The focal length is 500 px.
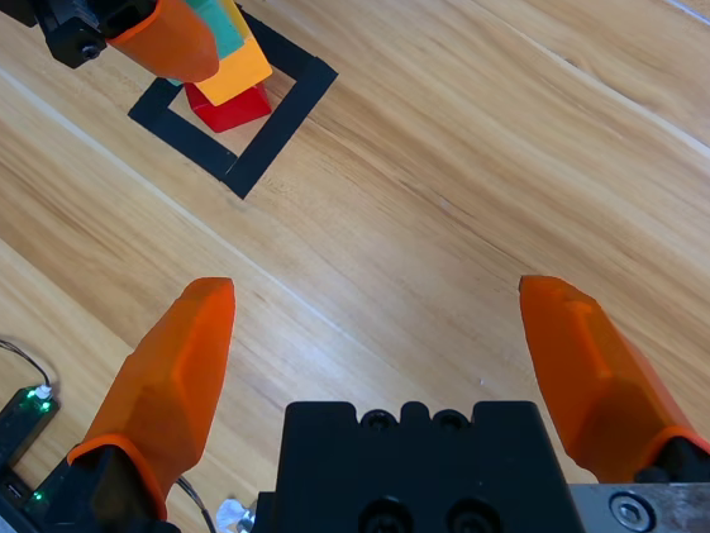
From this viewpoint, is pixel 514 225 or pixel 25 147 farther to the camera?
pixel 25 147

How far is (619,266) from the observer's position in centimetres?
29.2

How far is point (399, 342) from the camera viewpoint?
302mm

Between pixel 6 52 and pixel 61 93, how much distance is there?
0.173 feet

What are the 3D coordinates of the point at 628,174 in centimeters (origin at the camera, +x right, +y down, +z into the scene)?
(16.5, -5.6, 29.6)

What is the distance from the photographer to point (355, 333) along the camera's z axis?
0.305 m

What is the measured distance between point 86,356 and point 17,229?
10.0cm

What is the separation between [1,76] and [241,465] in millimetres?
313

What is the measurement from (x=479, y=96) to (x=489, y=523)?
0.287m

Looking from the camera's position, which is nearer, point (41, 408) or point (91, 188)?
point (41, 408)

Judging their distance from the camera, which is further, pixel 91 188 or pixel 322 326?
pixel 91 188

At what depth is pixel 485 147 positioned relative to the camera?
0.306m

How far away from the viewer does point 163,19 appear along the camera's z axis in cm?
16.7

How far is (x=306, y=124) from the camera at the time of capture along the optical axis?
319mm

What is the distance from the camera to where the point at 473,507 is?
0.069m

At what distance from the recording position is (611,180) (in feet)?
0.974

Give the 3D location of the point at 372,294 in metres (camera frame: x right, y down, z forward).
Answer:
(0.011, 0.017, 0.306)
